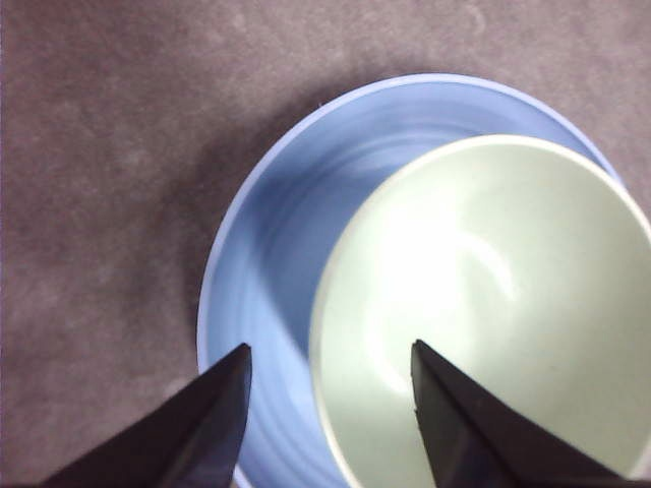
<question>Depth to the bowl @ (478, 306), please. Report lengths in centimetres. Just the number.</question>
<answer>21.0</answer>
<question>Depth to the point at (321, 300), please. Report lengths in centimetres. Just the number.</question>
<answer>14.8</answer>
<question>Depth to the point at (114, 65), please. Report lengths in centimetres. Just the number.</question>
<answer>17.8</answer>
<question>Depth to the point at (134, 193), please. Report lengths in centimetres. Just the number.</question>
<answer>17.8</answer>
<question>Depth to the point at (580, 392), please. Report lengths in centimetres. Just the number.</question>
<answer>19.2</answer>
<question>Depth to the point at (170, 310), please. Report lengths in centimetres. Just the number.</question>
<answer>17.9</answer>
